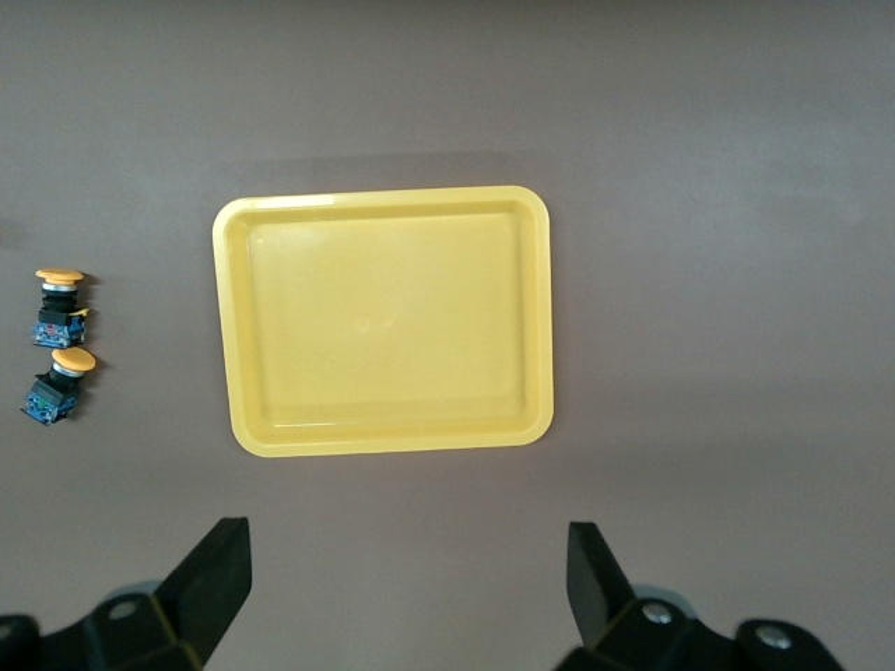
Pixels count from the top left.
the yellow tray width: 0.33 m
range to the yellow tray: 0.57 m
